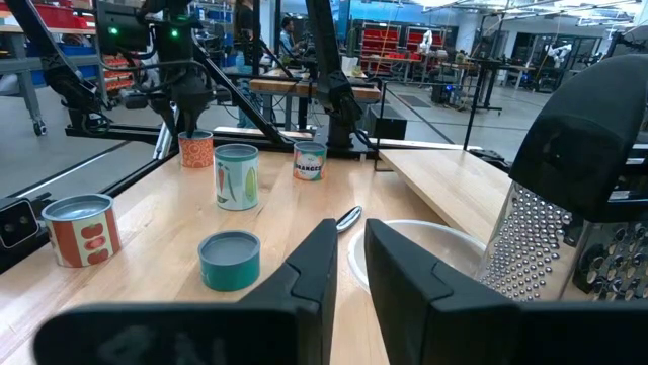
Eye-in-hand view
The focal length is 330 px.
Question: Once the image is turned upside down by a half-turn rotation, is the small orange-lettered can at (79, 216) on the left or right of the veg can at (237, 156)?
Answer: right

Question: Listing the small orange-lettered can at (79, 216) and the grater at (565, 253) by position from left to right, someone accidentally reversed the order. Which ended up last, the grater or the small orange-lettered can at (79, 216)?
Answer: the small orange-lettered can

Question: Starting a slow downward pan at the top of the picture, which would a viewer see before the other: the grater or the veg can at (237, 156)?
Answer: the veg can

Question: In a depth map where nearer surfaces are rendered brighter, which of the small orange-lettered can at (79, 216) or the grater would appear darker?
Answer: the small orange-lettered can

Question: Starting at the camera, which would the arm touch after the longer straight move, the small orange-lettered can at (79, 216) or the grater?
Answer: the small orange-lettered can

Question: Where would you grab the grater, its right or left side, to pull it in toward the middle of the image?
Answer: left

